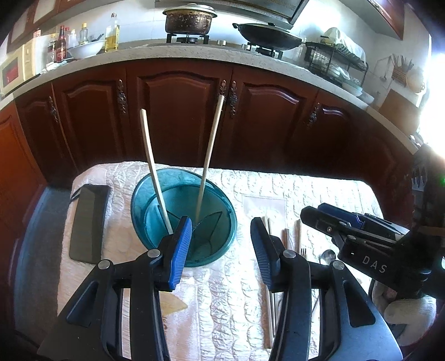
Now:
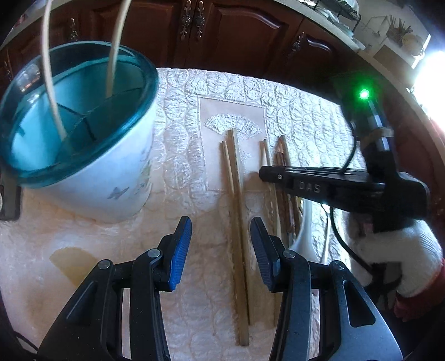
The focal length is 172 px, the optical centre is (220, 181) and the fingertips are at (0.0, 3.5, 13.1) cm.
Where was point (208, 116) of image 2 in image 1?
[248, 209]
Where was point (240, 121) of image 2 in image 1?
[269, 211]
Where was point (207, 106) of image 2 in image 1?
[248, 202]
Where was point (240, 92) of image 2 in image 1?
[269, 189]
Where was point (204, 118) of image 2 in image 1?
[246, 210]
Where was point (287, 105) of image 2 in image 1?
[301, 195]
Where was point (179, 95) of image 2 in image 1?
[229, 194]
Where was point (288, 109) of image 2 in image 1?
[302, 198]
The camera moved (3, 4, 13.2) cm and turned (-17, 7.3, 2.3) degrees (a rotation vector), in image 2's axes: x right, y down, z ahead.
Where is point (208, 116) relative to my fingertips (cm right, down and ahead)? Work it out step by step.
Same point in image 1: (248, 209)
Lens distortion: too large to triangulate
Estimated depth ≈ 22.2 cm
Right of the camera ≈ -1.6 cm
Down from the camera ≈ -8.9 cm
Offset = (right, down, depth) - fingertips = (-1.6, -8.9, 22.2) - (0.0, 3.5, 13.1) = (-1.6, -12.4, 9.1) cm
Between the fingers? no
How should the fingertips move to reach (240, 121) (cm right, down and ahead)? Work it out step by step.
Same point in image 1: (269, 211)
Lens distortion: too large to triangulate
Estimated depth ≈ 23.4 cm
Right of the camera ≈ 3.0 cm
Down from the camera ≈ -8.7 cm
Offset = (right, down, depth) - fingertips = (3.0, -8.7, 23.4) - (0.0, 3.5, 13.1) = (3.0, -12.2, 10.3) cm
Between the fingers? no
